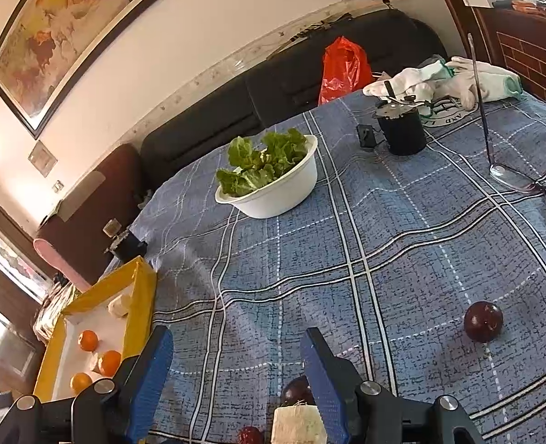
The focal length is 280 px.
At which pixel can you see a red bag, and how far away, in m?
(344, 65), 0.858 m

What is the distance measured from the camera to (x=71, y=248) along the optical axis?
1.16 m

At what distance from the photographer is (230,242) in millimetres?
365

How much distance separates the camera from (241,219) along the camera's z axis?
0.40 metres

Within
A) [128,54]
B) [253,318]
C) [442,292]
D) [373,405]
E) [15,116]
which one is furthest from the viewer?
[15,116]

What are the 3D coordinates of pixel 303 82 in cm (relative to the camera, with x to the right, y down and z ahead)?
(17.0, -71.1, 129.7)

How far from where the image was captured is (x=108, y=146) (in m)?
1.82

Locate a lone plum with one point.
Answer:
[482, 321]

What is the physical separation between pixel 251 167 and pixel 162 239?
0.24m

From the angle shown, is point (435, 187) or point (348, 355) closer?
point (348, 355)

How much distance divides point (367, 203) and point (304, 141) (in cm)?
13.0

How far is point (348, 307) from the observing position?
0.21 metres

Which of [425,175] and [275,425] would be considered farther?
[425,175]

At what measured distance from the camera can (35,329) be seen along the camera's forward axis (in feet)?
5.73

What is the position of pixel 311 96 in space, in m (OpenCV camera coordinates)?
(0.209, -0.634, 1.308)

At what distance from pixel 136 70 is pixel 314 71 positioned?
1.10 metres

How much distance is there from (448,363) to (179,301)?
30.1 centimetres

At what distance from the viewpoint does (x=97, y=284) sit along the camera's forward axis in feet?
1.32

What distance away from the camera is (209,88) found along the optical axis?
1.56 m
